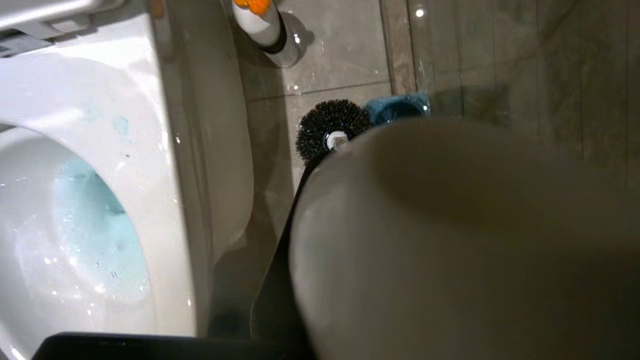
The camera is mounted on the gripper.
### Verify: the spot at pixel [568, 118] has smaller depth from the camera than the spot at pixel [157, 310].
No.

### Who is nearer to the camera, the spot at pixel [89, 99] or the spot at pixel [526, 32]?
The spot at pixel [89, 99].

### Estimate the real-world distance between the spot at pixel [568, 118] and the spot at pixel [526, 32].
Around 18.3 cm.

### How far into the scene is the spot at pixel [456, 38], counting from the camera?
Around 60.0 cm.

### depth from camera for the spot at pixel [636, 157]
Around 61.0 cm.

### Estimate the distance between the camera and the spot at pixel [534, 109].
Around 60.7 cm.

